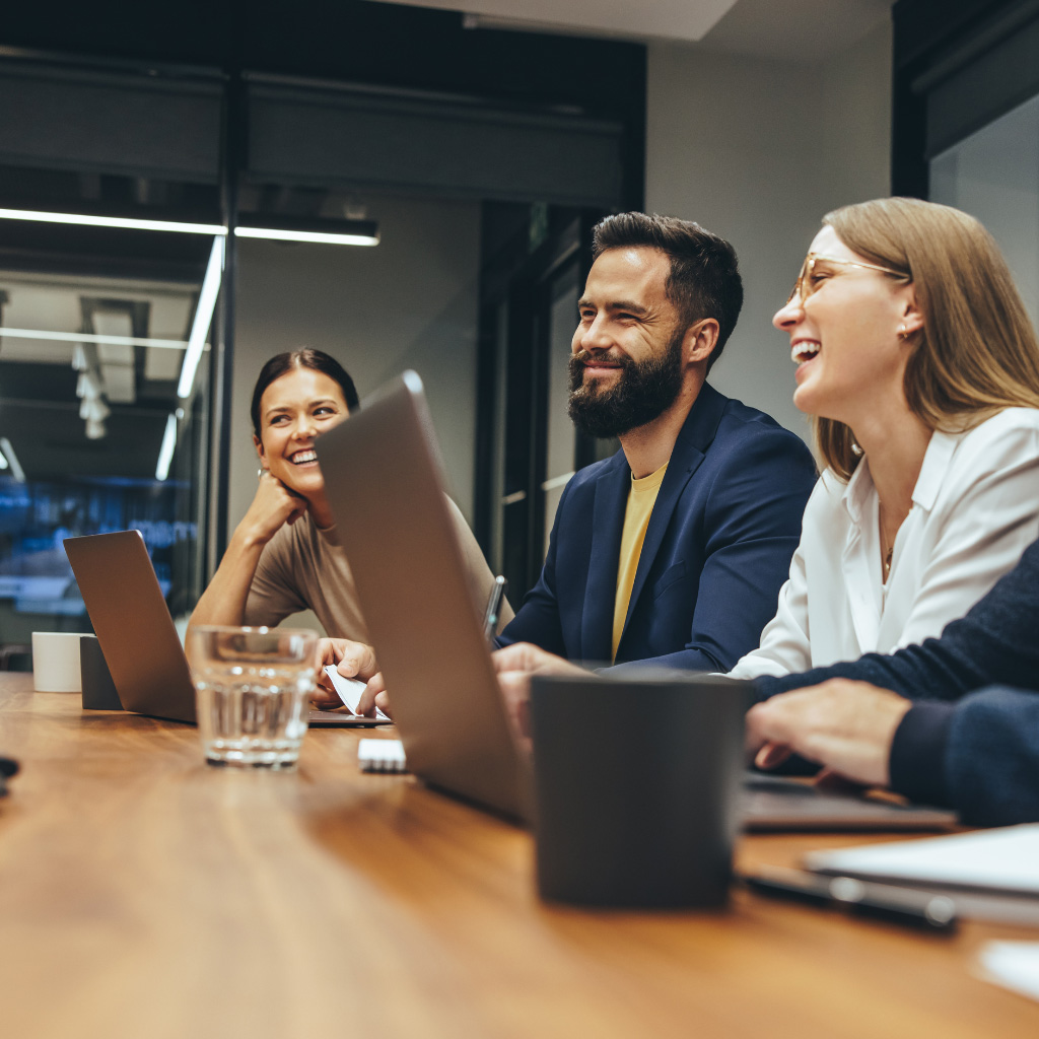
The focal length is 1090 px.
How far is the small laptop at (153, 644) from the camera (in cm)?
129.3
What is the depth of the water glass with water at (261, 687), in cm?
87.6
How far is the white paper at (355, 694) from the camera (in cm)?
159.8
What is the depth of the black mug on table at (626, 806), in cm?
45.2
